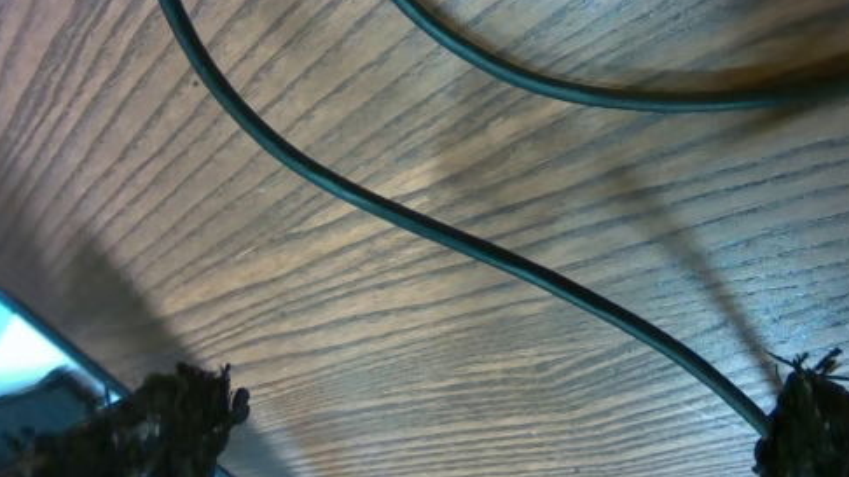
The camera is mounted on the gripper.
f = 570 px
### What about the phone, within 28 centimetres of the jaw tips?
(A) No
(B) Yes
(B) Yes

